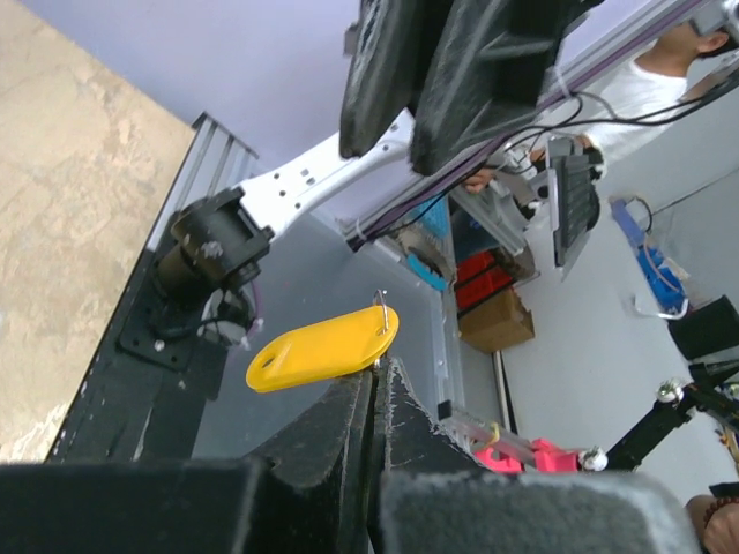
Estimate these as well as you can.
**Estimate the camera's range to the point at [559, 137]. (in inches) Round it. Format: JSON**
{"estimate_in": 27}

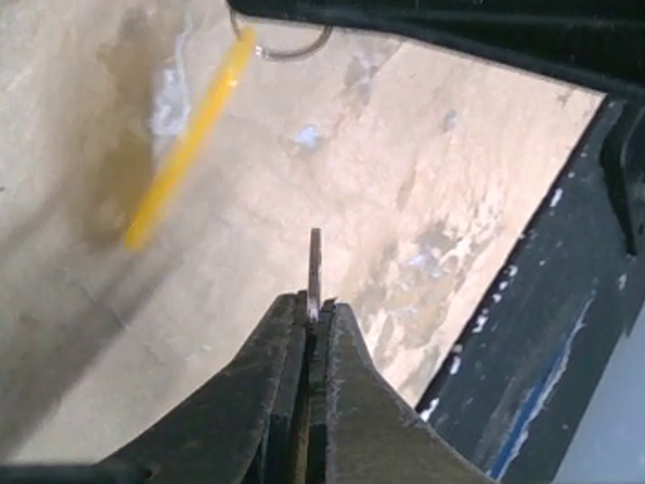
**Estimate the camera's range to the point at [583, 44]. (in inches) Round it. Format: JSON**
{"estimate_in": 5}

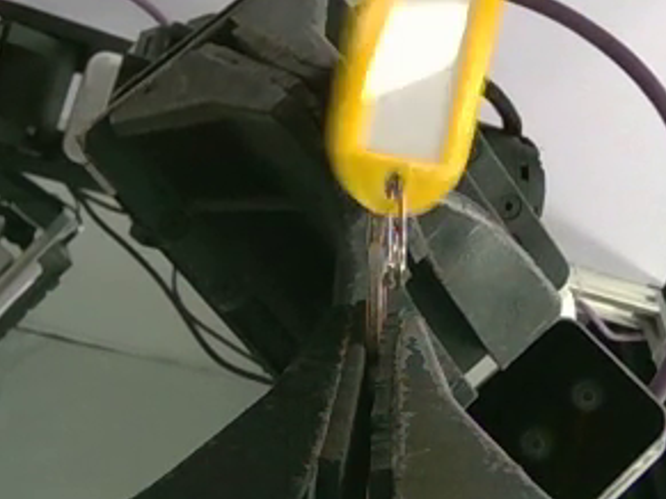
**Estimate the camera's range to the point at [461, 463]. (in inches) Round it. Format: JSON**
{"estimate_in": 3}

